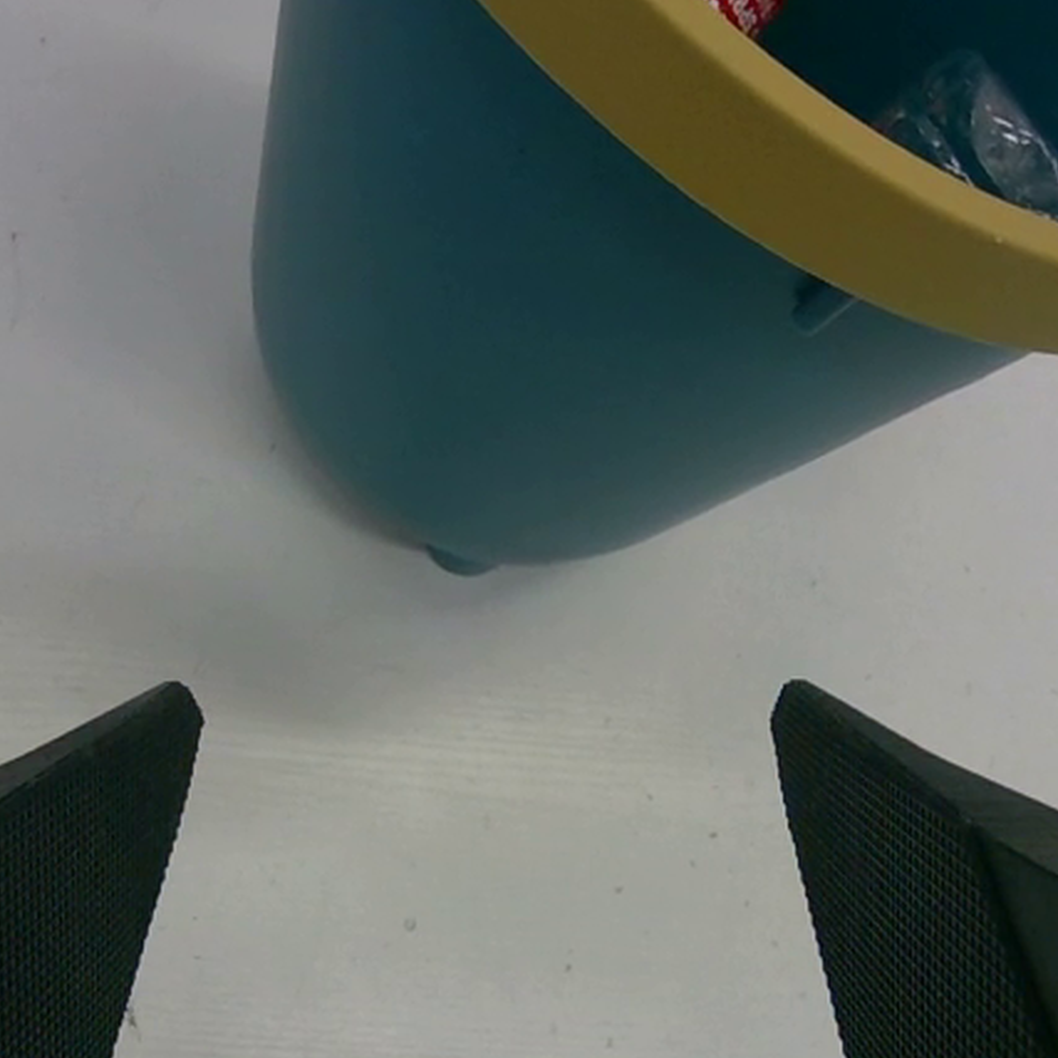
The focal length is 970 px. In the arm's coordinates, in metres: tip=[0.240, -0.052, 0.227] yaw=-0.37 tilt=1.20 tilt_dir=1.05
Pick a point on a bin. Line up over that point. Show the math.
Bin: at (551, 206)
Spot straight below the gripper: (272, 844)
Gap right in the picture: about 0.009 m
Gap up in the picture: about 0.098 m
Picture right, in the arm's axes = (cos(yaw), sin(yaw)) = (cos(-0.37), sin(-0.37)) = (0.932, -0.362)
Picture up, in the arm's axes = (-sin(yaw), cos(yaw)) = (0.362, 0.932)
Move = gap right * picture right + gap up * picture up = 0.009 * (0.932, -0.362) + 0.098 * (0.362, 0.932) = (0.044, 0.088) m
Goal = tip + move = (0.240, -0.052) + (0.044, 0.088) = (0.284, 0.036) m
Distance to move = sqrt(0.044^2 + 0.088^2) = 0.098 m
Lined up before the move (within 0.02 m)? 0.098 >= 0.02, so no
